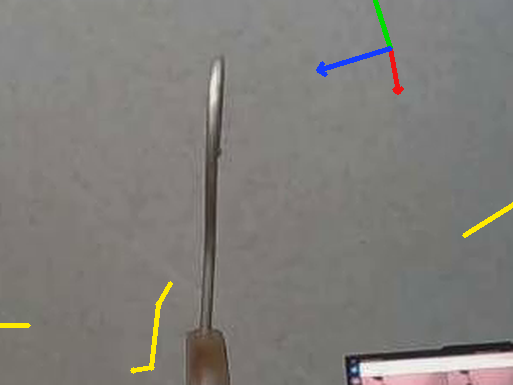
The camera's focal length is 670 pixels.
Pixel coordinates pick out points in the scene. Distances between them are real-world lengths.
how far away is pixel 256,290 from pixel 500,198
Best guess: 15.7 inches.
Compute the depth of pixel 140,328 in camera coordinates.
Depth: 43.3 inches.
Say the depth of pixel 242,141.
I'd estimate 43.2 inches.
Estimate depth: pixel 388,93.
Roughly 43.0 inches from the viewpoint.
